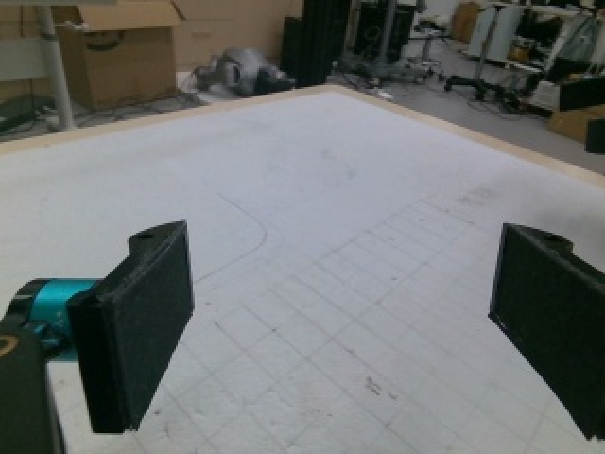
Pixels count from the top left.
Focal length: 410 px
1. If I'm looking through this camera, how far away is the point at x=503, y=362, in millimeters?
Its depth is about 213 mm.
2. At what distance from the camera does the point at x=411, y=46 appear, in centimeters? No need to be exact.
Estimated at 383 cm.
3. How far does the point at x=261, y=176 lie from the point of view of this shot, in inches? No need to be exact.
Looks like 14 in.
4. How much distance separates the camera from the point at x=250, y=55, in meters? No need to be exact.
Around 2.45 m.
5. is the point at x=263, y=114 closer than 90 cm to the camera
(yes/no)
yes
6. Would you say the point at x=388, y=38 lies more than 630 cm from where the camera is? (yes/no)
no
